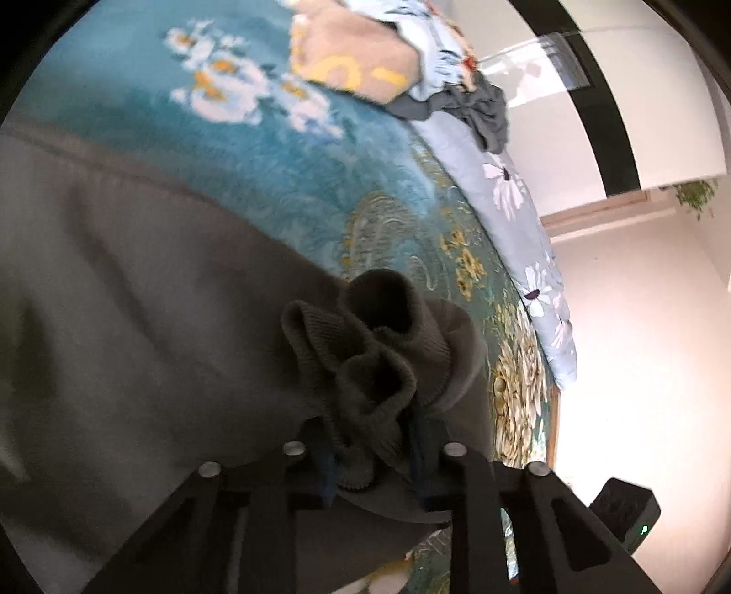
- At which pixel can you see a dark grey sweatshirt, and how far away, in cm?
- [137, 320], 8.4cm
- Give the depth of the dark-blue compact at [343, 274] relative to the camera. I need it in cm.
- Not in this picture
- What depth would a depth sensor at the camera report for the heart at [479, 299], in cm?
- Not in view
